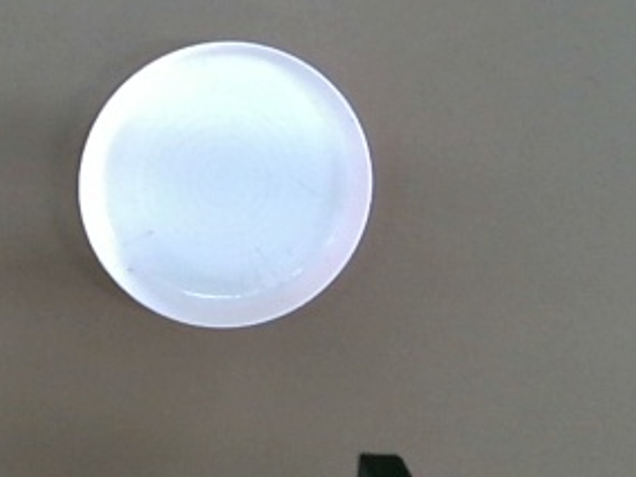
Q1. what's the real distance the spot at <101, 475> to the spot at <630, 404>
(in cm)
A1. 37.6

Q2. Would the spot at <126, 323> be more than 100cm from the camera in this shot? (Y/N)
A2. N

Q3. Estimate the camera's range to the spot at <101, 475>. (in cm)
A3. 60.4

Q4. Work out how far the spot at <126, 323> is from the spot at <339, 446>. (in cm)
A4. 17.5

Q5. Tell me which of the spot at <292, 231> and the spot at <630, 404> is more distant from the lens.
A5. spot at <630, 404>

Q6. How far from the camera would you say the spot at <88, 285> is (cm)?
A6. 56.5

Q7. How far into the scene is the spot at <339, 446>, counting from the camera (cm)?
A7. 63.3

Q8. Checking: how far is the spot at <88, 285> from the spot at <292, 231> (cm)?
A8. 14.0

